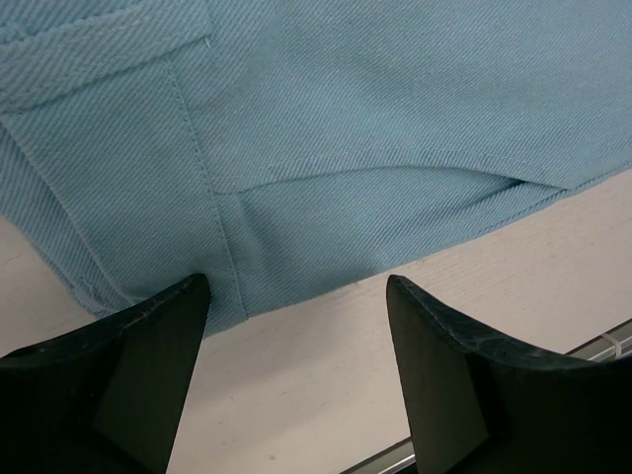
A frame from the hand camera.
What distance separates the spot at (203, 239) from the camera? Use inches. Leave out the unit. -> 5.5
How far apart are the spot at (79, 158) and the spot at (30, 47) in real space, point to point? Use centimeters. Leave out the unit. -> 3.1
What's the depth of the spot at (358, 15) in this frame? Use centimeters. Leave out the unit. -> 12.5
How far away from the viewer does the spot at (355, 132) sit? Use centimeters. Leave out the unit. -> 14.3
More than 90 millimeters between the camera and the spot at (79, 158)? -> yes
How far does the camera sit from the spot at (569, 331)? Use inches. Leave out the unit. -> 10.3
